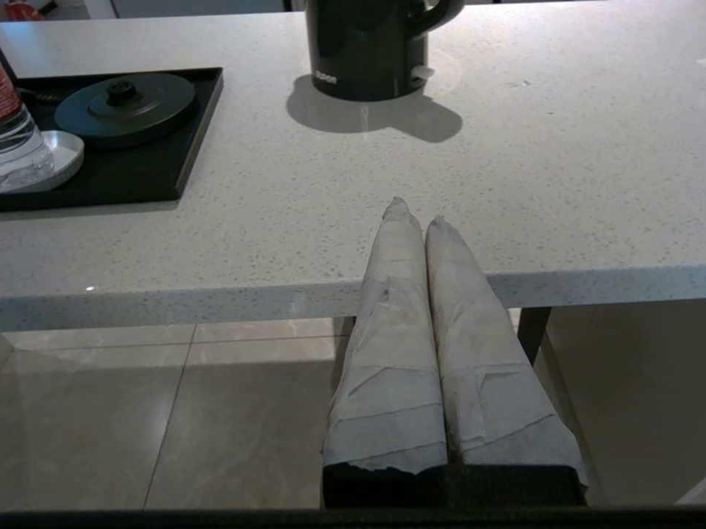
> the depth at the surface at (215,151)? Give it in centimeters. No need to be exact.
45 cm
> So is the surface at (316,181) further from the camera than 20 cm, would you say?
Yes
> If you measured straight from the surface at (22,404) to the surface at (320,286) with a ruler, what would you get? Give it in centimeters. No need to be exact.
125 cm
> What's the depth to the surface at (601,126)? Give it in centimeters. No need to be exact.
44 cm
